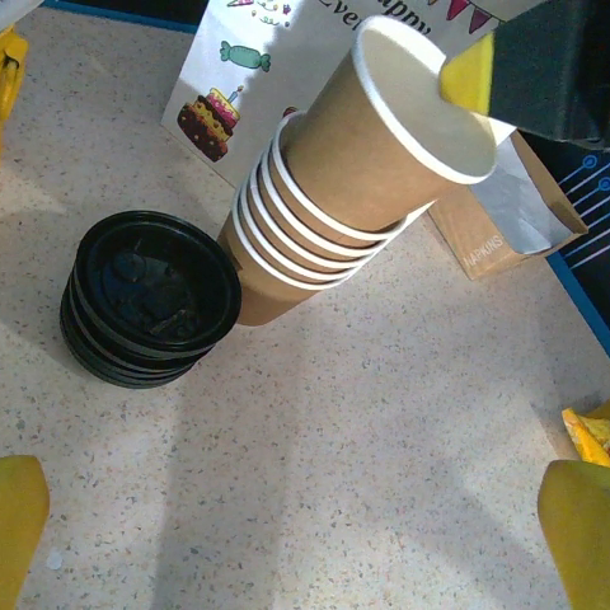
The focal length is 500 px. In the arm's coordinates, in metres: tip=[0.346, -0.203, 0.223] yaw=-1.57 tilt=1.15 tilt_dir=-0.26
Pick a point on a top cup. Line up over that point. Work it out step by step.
Top cup: pixel (379, 140)
Going straight down, the gripper lands at: (80, 578)
Offset right in the image ≈ 0.049 m
Offset up in the image ≈ 0.149 m
Image right, in the arm's axes = (cos(yaw), sin(yaw)) = (cos(-1.57), sin(-1.57)) = (0.001, -1.000)
Image up, in the arm's axes = (-sin(yaw), cos(yaw)) = (1.000, 0.001)
Move = offset right × image right + offset up × image up = 0.049 × (0.001, -1.000) + 0.149 × (1.000, 0.001) = (0.149, -0.049) m
Target = tip + move = (0.346, -0.203) + (0.149, -0.049) = (0.495, -0.252) m
Distance to move = √(0.149² + (-0.049)²) = 0.157 m
Lined up before moving (within 0.02 m)? 0.157 ≥ 0.02, so no
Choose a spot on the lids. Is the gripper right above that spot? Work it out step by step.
Lids: pixel (150, 295)
Going straight down, the gripper lands at: (80, 578)
Offset right in the image ≈ -0.005 m (measured in the arm's xy plane; from this camera angle, the point appears right of the landing spot)
Offset up in the image ≈ 0.133 m
Image right, in the arm's axes = (cos(yaw), sin(yaw)) = (cos(-1.57), sin(-1.57)) = (0.001, -1.000)
Image up, in the arm's axes = (-sin(yaw), cos(yaw)) = (1.000, 0.001)
Move = offset right × image right + offset up × image up = -0.005 × (0.001, -1.000) + 0.133 × (1.000, 0.001) = (0.133, 0.005) m
Target = tip + move = (0.346, -0.203) + (0.133, 0.005) = (0.479, -0.198) m
Distance to move = √(0.133² + 0.005²) = 0.133 m
Lined up (within 0.02 m)? 0.133 ≥ 0.02, so no
